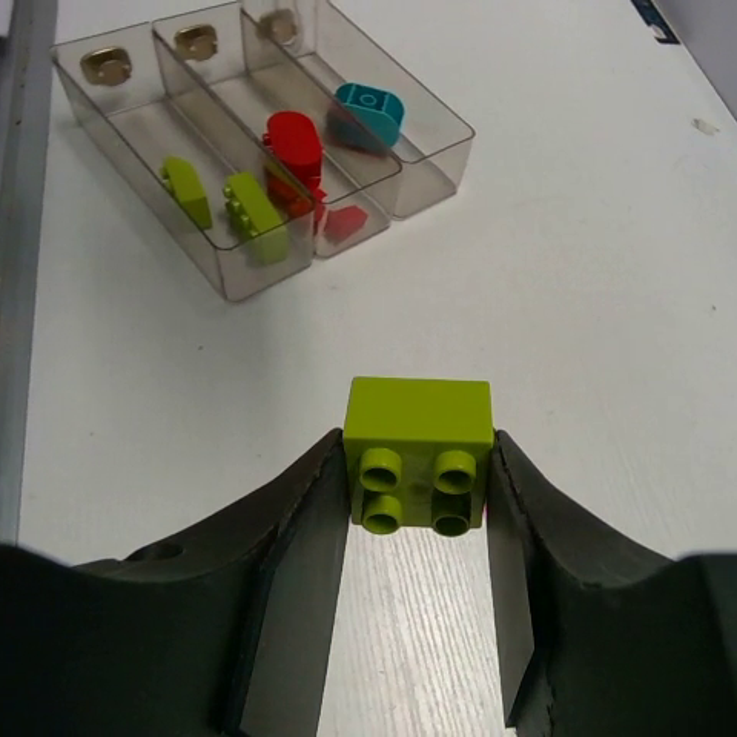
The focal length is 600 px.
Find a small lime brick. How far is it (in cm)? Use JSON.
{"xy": [416, 433], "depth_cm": 13.0}
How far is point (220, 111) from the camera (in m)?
0.470
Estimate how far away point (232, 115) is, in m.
0.450
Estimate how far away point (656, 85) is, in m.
0.694
